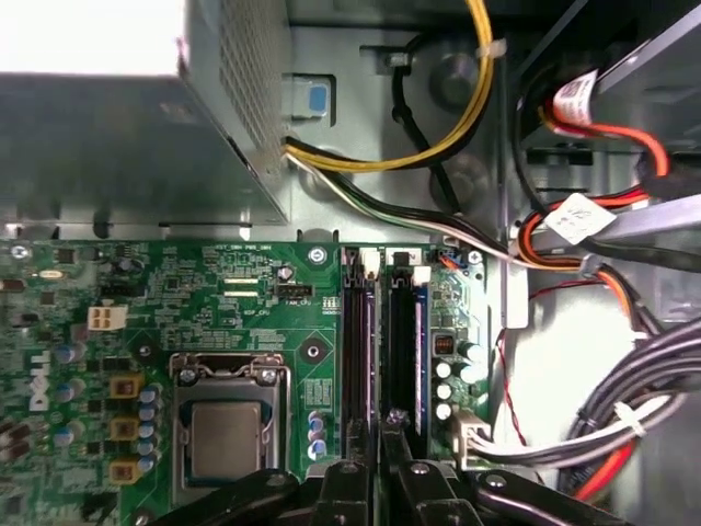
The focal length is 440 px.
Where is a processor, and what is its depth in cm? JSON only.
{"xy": [225, 433], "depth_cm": 18.9}
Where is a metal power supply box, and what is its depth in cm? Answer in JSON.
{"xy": [111, 144], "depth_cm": 8.6}
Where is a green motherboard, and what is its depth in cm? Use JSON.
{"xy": [165, 297], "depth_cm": 19.5}
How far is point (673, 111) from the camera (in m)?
0.16
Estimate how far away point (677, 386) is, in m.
0.15
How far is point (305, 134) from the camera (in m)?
0.21
